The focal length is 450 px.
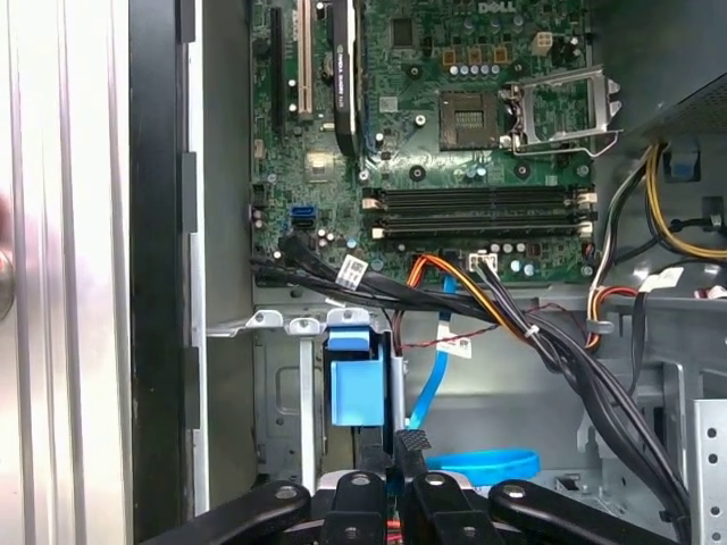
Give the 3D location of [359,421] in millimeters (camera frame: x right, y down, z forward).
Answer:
(0, 59, 185)

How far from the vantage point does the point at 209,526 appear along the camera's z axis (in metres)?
0.092

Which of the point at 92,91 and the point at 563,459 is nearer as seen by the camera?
the point at 563,459

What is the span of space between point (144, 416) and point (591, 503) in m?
0.296

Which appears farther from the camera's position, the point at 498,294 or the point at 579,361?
the point at 498,294

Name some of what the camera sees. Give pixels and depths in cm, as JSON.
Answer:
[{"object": "motherboard", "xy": [456, 135], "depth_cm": 33.0}]

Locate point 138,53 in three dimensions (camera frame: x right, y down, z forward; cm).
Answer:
(-8.7, -8.8, 17.5)

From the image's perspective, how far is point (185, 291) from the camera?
176mm

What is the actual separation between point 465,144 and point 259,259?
0.556ft

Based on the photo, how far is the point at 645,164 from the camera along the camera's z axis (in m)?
0.311

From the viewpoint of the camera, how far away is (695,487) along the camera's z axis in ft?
0.585

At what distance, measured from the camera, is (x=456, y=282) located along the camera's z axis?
0.952ft

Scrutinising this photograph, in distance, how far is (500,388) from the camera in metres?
0.342

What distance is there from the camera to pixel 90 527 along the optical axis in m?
0.355

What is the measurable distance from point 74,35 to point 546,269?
417mm

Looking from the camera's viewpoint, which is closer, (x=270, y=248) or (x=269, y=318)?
(x=269, y=318)

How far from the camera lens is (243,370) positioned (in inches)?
12.47

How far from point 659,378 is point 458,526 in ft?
1.020
